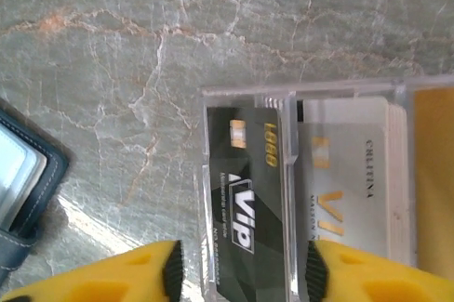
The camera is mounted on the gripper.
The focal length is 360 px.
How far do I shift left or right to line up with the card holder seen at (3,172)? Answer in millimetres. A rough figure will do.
125 mm to the left

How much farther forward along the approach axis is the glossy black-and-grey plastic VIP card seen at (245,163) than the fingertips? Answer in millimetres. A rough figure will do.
52 mm

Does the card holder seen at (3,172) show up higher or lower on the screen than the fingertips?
higher

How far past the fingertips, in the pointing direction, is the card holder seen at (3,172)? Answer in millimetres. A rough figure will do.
88 mm

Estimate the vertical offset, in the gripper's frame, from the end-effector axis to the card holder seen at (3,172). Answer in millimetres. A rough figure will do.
34 mm down

